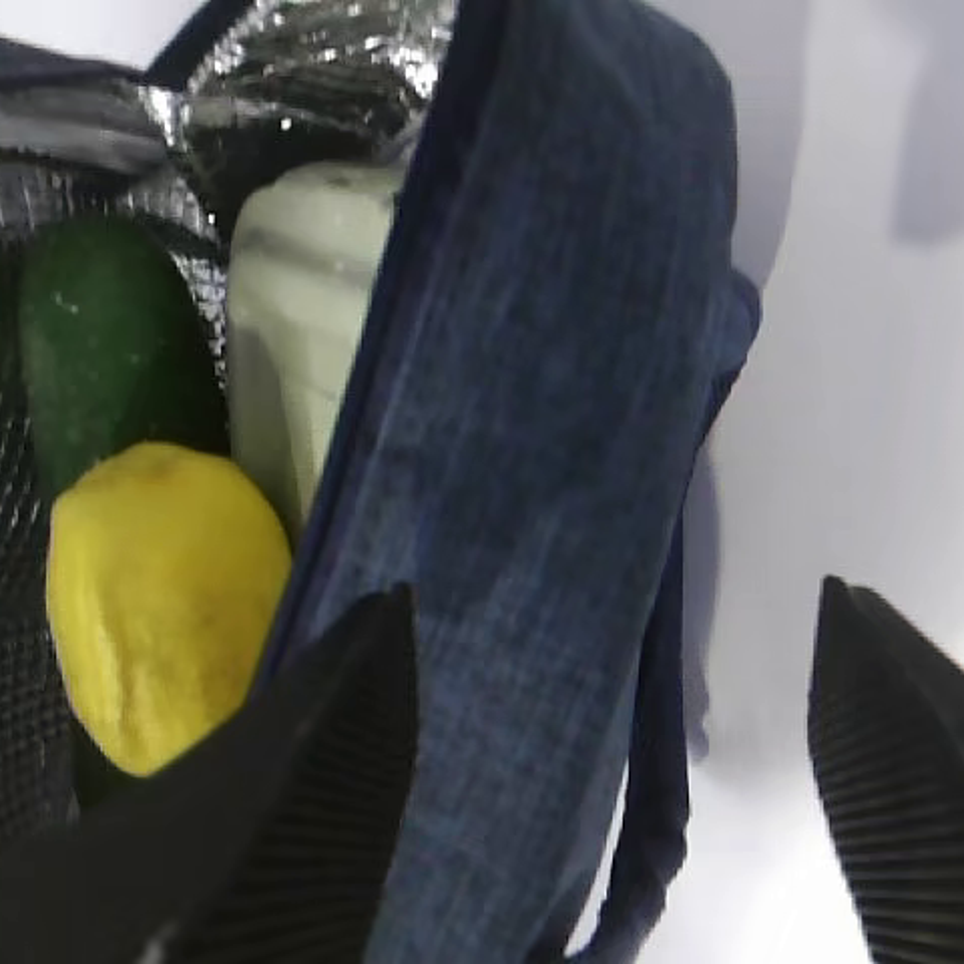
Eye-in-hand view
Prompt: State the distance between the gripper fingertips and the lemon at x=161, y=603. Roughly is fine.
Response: The lemon at x=161, y=603 is 0.11 m away.

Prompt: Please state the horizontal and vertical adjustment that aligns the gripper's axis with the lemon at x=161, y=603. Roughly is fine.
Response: It's 0.08 m to the left and 0.03 m down in the gripper's frame.

